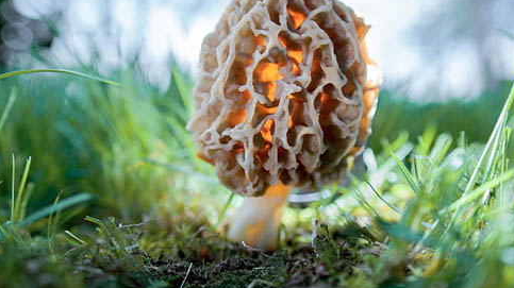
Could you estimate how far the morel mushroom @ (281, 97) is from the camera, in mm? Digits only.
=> 154
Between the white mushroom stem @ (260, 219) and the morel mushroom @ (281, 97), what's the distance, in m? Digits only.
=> 0.046
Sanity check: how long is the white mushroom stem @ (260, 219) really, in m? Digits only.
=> 0.025
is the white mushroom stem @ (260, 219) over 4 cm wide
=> no
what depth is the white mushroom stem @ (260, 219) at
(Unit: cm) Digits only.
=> 16.7
